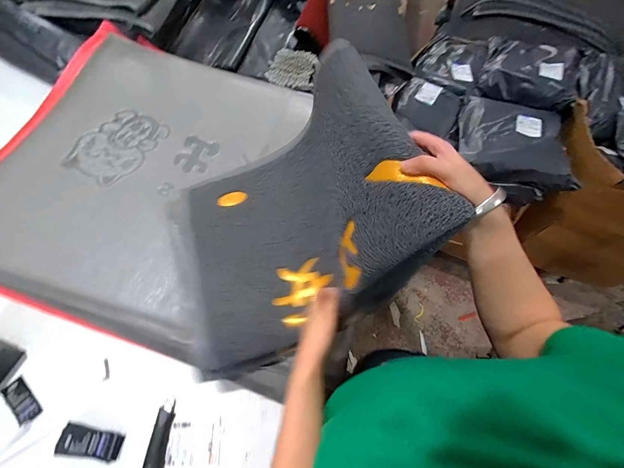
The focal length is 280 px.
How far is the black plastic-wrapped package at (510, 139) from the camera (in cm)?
101.3
